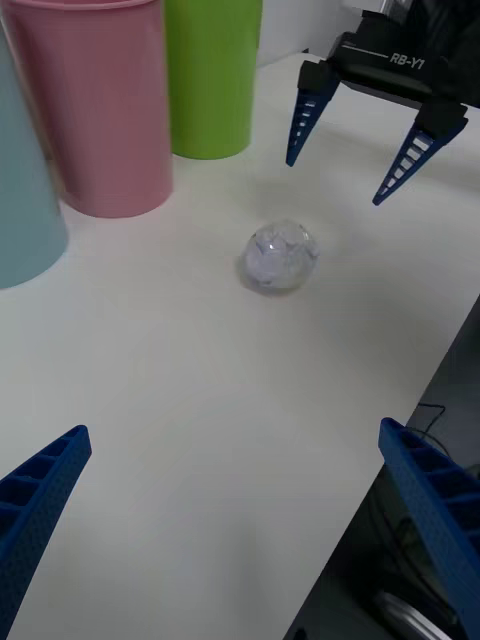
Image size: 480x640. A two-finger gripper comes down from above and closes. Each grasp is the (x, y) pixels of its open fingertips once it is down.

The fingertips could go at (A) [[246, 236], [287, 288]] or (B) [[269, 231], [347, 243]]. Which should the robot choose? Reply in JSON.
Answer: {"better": "A", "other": "slips"}

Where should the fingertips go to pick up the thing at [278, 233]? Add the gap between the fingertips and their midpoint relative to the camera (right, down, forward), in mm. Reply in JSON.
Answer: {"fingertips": [[240, 248], [322, 262]], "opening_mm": 89, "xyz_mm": [46, -72, 425]}

